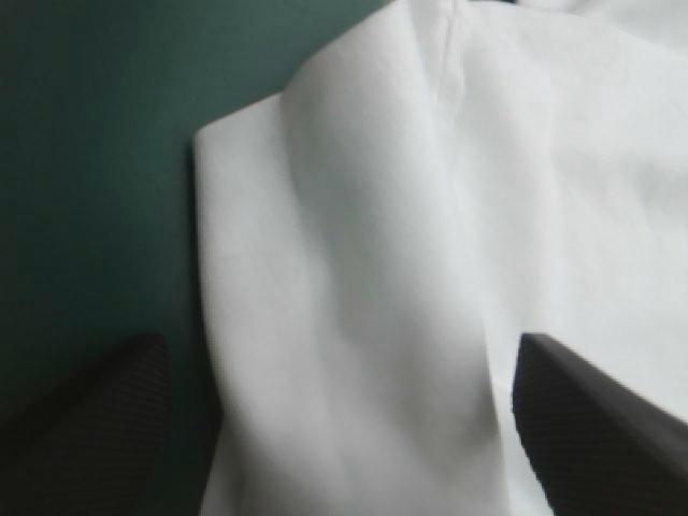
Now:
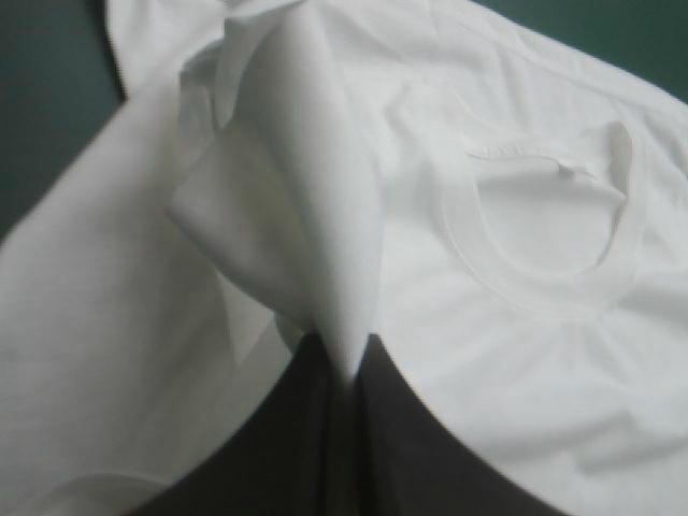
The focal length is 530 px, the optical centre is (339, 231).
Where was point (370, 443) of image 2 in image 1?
on the gripper
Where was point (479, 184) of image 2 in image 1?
out of view
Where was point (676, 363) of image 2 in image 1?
out of view
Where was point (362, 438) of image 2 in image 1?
on the gripper
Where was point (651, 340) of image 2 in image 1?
out of view
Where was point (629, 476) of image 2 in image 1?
out of view
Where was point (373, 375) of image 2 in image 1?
on the gripper
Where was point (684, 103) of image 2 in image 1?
out of view
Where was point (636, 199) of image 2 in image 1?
out of view
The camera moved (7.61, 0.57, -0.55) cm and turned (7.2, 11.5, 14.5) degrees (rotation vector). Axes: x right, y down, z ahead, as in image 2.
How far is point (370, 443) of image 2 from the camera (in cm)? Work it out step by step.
Match in image 1: it moves with the camera, so can't triangulate
Estimated depth ~ 7.7 cm
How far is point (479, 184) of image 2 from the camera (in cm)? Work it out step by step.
Match in image 1: out of view, so can't triangulate
Estimated depth ~ 26.6 cm
